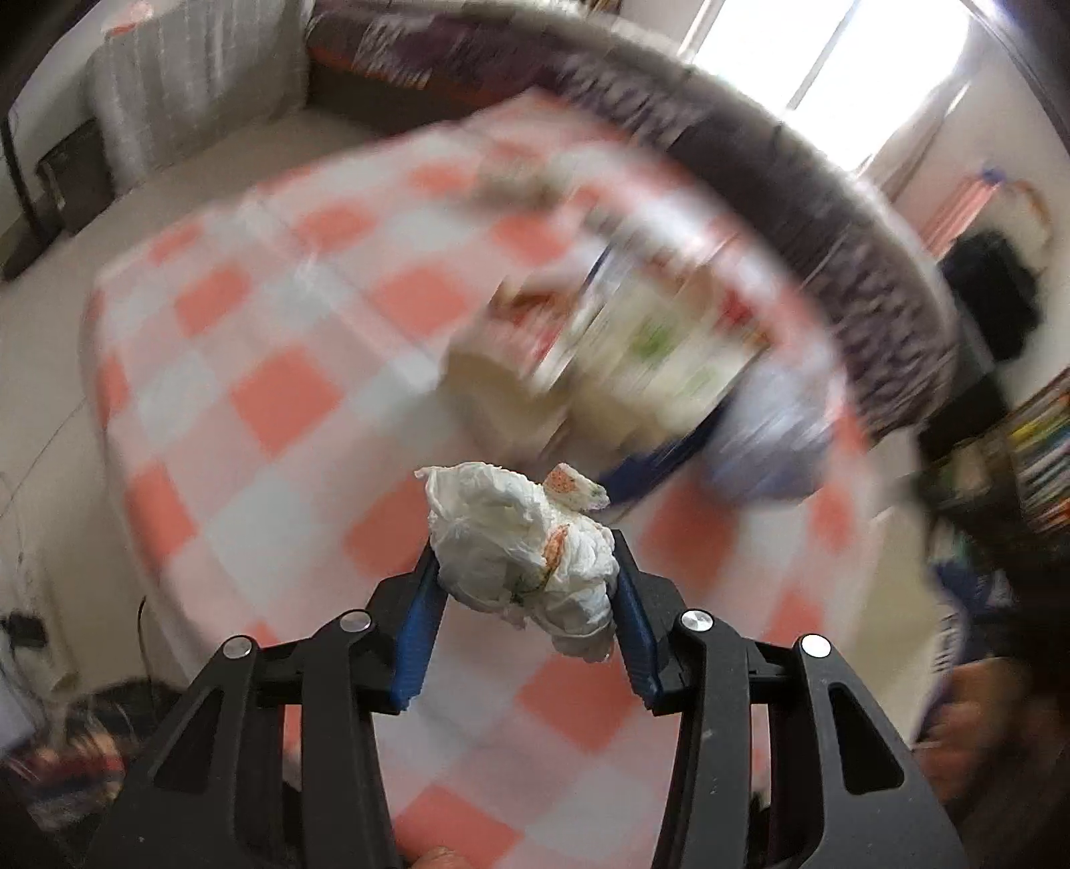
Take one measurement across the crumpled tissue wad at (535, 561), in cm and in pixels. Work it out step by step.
Actual size ≈ 4.6 cm
Endpoints: (437, 559), (616, 563)
Size in the image = √((616 − 437)² + (563 − 559)²) = 179 px
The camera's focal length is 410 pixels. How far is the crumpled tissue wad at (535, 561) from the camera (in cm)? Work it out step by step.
Depth = focal length × actual size ÷ size in the image = 410 × 4.6 ÷ 179 = 10.5 cm
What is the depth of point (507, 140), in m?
0.379
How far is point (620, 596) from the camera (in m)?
0.094
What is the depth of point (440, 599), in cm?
10.3
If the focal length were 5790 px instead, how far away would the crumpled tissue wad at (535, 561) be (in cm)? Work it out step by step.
Depth = focal length × actual size ÷ size in the image = 5790 × 4.6 ÷ 179 = 148.8 cm
